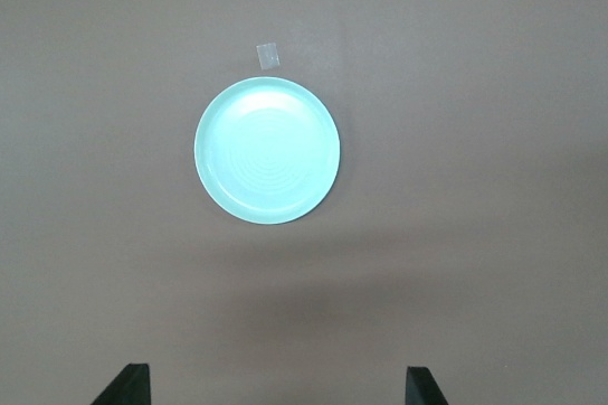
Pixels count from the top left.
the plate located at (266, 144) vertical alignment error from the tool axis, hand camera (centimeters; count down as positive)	-11.3
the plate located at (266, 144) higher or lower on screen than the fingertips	higher
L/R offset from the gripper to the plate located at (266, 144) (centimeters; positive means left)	4.2
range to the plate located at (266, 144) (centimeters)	55.8
